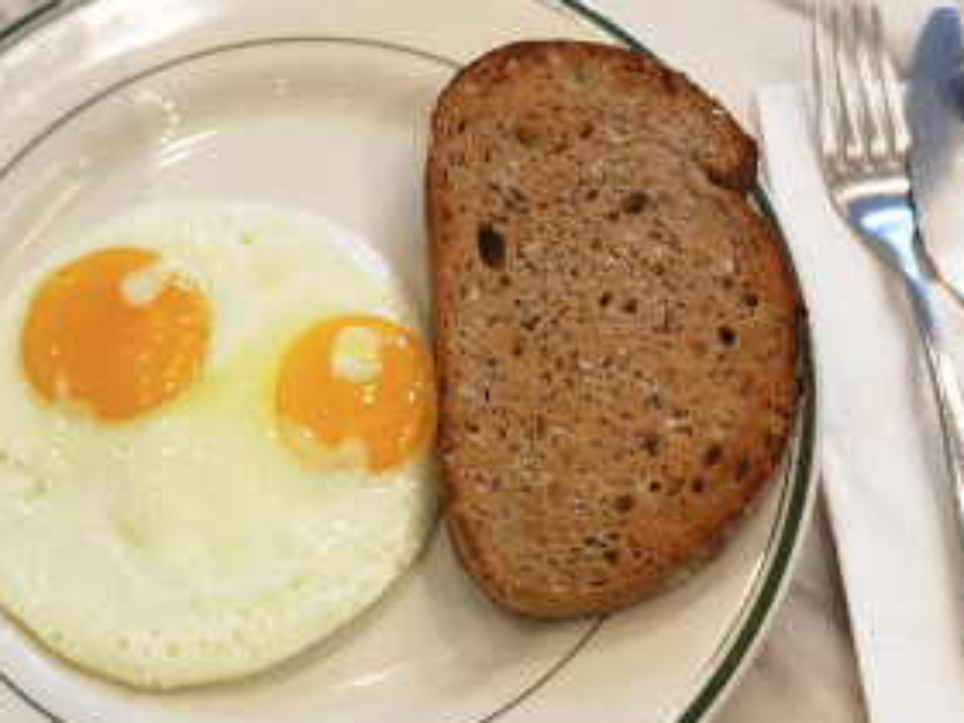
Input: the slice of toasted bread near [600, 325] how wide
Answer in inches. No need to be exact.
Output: about 4 inches
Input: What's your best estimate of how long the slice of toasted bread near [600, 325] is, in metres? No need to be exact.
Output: about 0.14 metres
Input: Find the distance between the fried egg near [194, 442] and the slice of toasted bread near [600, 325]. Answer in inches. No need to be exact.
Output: about 4 inches
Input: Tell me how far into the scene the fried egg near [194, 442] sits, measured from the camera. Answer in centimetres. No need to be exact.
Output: about 45 centimetres
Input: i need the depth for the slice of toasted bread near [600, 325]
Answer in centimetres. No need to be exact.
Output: about 44 centimetres
